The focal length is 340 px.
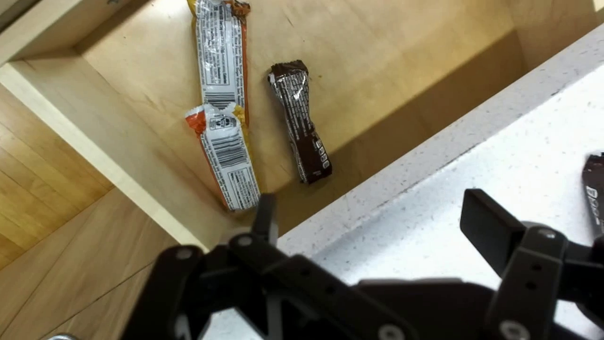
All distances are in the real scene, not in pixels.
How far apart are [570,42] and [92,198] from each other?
1200 millimetres

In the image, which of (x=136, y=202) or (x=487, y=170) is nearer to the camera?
(x=487, y=170)

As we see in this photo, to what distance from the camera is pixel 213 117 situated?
11.05 inches

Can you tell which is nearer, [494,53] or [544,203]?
[544,203]

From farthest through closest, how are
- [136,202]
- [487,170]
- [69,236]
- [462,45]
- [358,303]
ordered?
[69,236] → [462,45] → [136,202] → [487,170] → [358,303]

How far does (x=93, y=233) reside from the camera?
715 millimetres

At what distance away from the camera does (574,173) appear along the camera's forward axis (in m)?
0.226

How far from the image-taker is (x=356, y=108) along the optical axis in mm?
346

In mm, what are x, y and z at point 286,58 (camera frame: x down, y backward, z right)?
(-99, -315, -17)

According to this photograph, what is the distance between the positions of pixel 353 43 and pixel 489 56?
0.465 feet

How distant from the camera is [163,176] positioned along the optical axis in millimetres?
289

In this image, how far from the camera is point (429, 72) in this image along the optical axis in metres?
0.343

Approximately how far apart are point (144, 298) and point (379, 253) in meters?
0.168

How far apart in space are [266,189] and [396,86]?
0.169 metres

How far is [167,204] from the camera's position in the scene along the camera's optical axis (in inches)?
10.49

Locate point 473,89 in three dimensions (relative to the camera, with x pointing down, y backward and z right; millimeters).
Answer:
(-79, -356, 174)

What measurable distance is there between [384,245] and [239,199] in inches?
6.28

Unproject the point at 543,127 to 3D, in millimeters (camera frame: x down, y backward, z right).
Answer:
(-23, -207, 144)

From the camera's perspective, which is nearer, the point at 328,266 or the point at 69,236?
the point at 328,266

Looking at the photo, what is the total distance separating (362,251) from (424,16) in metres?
0.228

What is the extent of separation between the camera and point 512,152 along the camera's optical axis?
211mm

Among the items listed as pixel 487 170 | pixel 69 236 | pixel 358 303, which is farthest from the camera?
pixel 69 236

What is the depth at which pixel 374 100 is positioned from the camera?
0.346 m
